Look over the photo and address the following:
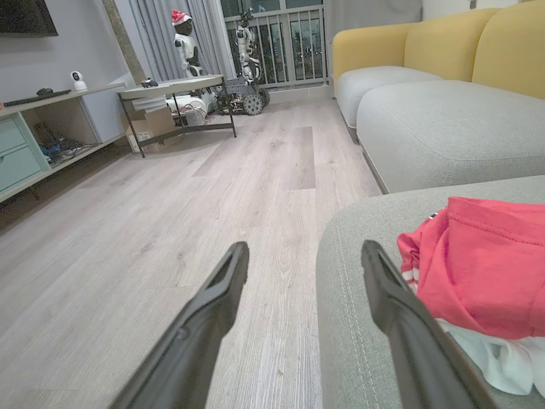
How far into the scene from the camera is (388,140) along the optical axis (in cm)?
95.1

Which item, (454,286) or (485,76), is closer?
(454,286)

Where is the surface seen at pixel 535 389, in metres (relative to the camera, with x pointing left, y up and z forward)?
(-0.187, -0.133, 0.178)

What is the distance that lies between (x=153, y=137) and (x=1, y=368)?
5.694ft

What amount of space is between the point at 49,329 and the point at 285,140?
1632 millimetres

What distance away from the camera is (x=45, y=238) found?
4.356ft

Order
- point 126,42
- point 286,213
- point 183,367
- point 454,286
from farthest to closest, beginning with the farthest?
point 126,42 → point 286,213 → point 454,286 → point 183,367

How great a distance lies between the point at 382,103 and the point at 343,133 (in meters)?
0.81

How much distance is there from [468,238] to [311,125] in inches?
86.82

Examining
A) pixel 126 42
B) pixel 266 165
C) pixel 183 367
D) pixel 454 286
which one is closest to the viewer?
pixel 183 367

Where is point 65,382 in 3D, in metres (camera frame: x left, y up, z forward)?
(0.471, -0.405, 0.681)

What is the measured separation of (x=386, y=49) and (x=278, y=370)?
2.69 metres

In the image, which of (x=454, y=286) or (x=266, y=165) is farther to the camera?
(x=266, y=165)

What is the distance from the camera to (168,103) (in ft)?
8.31

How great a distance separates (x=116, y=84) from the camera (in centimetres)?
225.5

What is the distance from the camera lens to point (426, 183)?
64.9 cm

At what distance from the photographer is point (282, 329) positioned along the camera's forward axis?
688 mm

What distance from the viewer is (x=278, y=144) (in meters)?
2.01

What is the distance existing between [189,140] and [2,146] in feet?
3.99

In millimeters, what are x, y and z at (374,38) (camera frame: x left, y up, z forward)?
(-900, 1461, 2396)

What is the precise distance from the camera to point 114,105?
216.1 centimetres

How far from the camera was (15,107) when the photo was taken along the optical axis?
4.888 ft
